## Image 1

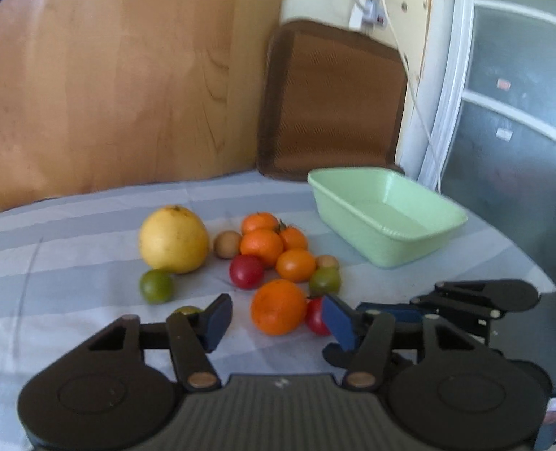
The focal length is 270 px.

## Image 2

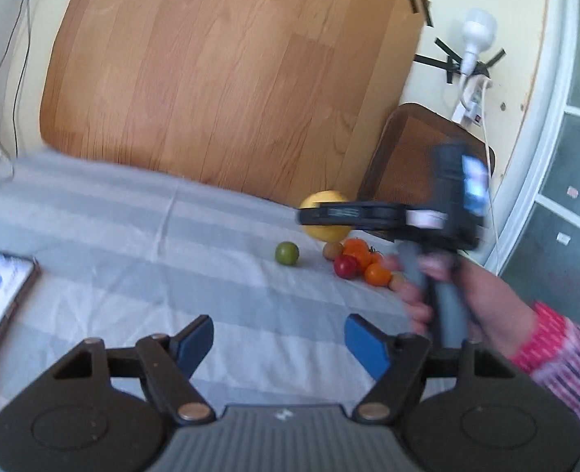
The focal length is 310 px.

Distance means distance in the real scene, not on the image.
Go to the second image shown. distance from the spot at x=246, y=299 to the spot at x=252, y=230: 16.2 cm
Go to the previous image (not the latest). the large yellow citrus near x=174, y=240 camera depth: 20.5 cm
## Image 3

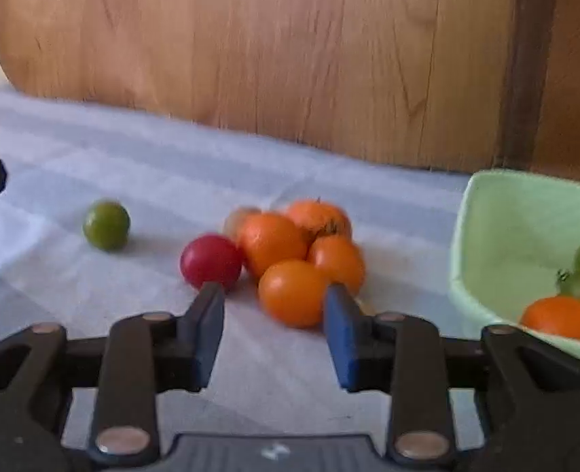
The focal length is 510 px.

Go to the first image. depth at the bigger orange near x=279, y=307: 17.2 cm
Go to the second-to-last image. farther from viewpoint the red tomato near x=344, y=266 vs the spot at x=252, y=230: The spot at x=252, y=230
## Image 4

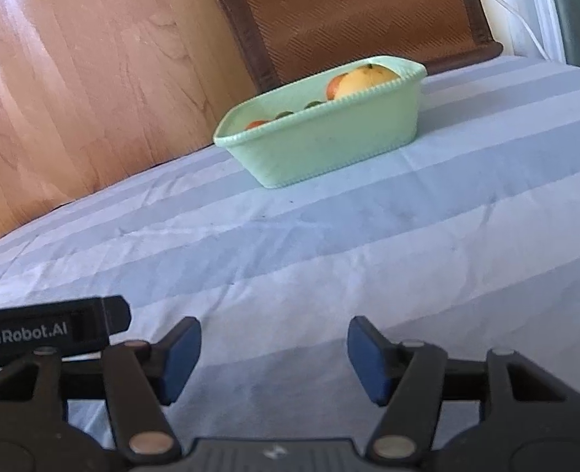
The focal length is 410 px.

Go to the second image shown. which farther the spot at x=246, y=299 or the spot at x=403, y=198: The spot at x=403, y=198
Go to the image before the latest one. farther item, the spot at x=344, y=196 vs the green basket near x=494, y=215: The spot at x=344, y=196
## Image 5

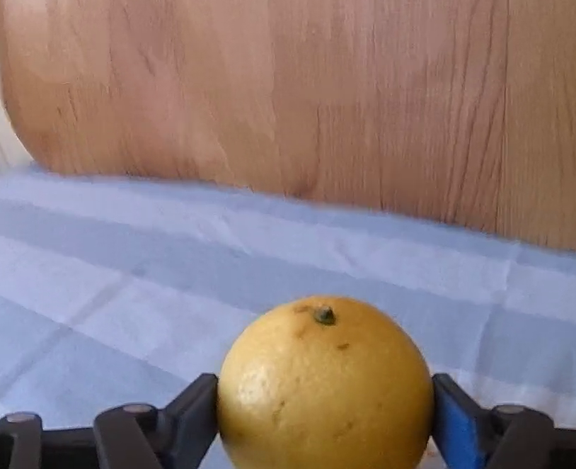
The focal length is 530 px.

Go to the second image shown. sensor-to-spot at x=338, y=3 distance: 46.3 cm
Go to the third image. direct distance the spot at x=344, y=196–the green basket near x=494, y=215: 13.0 cm
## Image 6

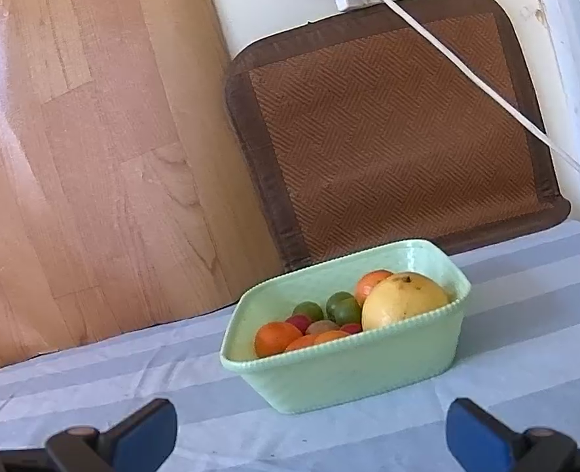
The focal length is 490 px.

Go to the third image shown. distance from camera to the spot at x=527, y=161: 43.2 cm
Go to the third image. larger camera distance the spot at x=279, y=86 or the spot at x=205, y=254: The spot at x=279, y=86
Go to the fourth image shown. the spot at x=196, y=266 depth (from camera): 25.6 cm
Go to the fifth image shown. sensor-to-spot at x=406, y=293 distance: 27.9 cm
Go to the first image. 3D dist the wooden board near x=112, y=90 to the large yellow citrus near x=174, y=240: 27.8 cm
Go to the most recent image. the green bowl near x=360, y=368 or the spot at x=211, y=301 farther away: The spot at x=211, y=301
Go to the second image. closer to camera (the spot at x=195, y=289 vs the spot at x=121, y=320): The spot at x=121, y=320
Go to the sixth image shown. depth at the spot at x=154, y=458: 10.5 cm
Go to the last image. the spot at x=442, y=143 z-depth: 57.0 cm
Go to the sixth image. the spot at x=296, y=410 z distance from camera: 30.7 cm
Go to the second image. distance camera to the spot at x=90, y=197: 34.9 cm
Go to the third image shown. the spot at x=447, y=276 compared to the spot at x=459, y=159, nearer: The spot at x=447, y=276
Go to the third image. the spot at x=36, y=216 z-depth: 30.6 cm
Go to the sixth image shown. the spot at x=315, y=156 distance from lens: 58.0 cm
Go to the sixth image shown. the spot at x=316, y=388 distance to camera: 29.4 cm
